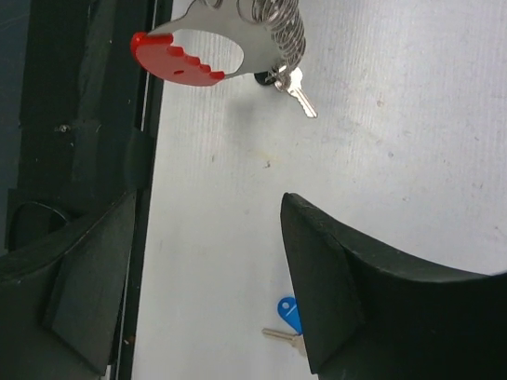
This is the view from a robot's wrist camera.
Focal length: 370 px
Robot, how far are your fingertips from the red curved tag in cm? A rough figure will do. 10 cm
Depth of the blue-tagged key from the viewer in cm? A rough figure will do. 32 cm
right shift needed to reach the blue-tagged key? yes
